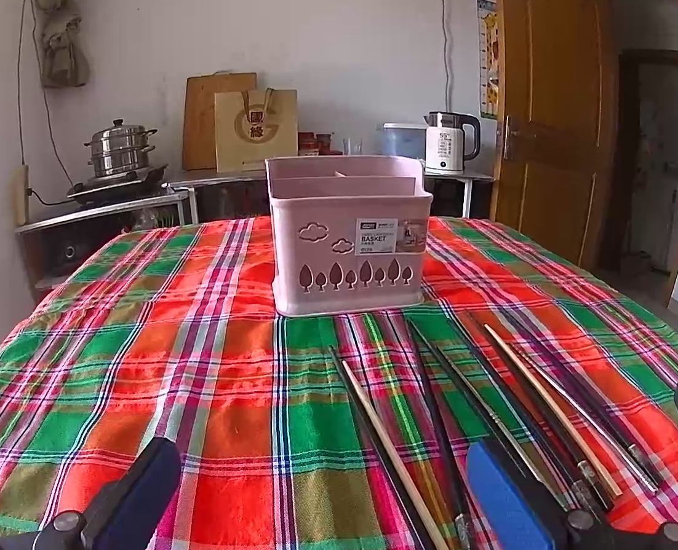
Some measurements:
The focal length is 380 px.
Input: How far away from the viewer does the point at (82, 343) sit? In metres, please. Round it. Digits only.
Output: 0.29
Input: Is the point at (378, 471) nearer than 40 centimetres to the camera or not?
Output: yes
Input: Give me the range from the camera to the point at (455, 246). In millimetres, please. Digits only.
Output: 566
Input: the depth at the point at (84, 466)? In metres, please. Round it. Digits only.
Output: 0.16
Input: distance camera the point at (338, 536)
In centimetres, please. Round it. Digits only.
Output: 15
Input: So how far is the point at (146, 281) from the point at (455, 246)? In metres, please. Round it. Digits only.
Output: 0.44
